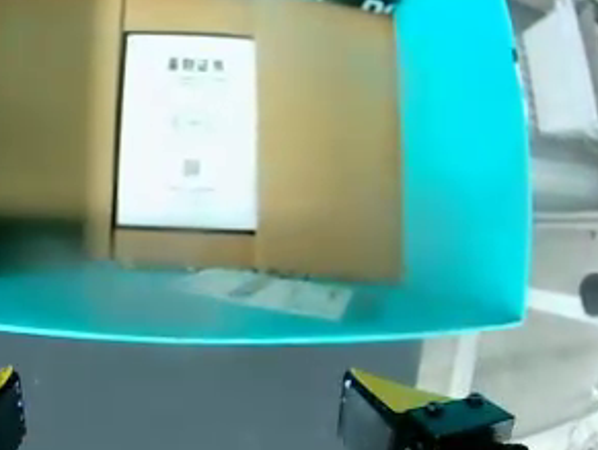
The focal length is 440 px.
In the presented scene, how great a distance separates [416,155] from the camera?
0.360 metres

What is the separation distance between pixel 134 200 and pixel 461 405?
0.966 ft

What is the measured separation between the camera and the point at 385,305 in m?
0.282

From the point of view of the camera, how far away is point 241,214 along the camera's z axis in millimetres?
345

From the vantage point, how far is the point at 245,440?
0.355 meters

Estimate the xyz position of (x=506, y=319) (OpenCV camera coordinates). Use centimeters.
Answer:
(13.2, 5.6, 24.4)

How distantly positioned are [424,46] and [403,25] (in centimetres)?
4.1

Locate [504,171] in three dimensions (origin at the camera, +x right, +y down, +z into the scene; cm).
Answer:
(13.6, -3.3, 25.9)

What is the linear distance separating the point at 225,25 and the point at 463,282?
278mm

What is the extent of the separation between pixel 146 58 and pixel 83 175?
112 mm

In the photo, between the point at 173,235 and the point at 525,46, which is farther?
the point at 525,46

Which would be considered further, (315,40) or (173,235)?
(315,40)

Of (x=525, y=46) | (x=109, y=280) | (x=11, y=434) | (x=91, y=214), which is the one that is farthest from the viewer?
(x=525, y=46)

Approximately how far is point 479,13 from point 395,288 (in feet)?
0.738

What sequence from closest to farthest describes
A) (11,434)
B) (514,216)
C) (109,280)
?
(11,434), (514,216), (109,280)

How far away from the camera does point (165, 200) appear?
33.0cm

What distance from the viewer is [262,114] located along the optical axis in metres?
0.349

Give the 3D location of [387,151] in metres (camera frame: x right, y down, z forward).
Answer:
(0.080, -0.064, 0.376)

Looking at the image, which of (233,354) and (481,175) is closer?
(481,175)

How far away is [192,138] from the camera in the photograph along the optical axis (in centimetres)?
33.5

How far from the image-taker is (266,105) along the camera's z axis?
0.350 m

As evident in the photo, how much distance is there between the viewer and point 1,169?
29.2 cm

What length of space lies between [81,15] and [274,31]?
16.9 centimetres
